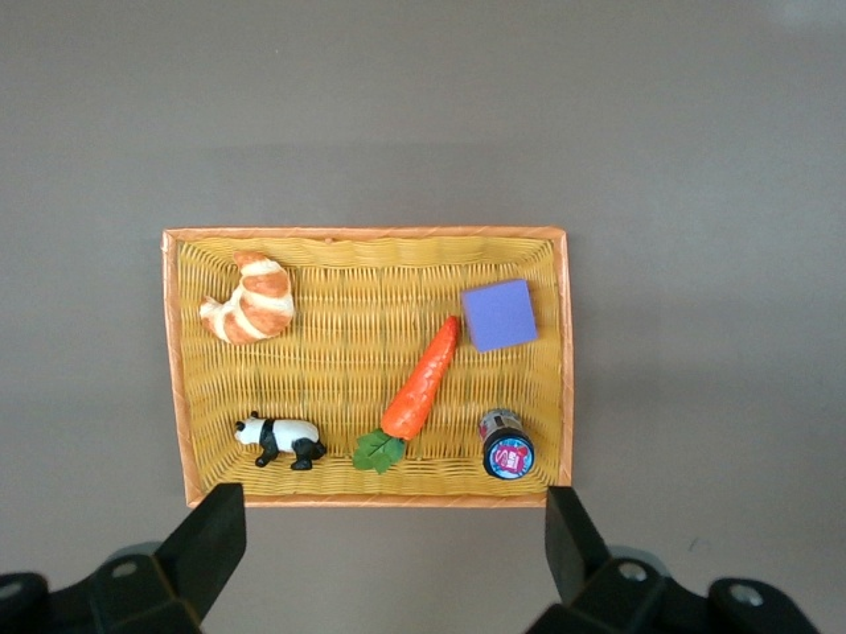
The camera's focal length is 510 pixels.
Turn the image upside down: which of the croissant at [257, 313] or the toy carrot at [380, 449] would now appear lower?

the croissant

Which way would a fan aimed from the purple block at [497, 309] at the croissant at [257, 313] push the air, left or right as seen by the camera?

left

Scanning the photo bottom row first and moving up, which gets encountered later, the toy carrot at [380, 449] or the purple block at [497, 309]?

the purple block

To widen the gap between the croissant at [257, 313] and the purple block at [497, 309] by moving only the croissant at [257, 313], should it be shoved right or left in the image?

left

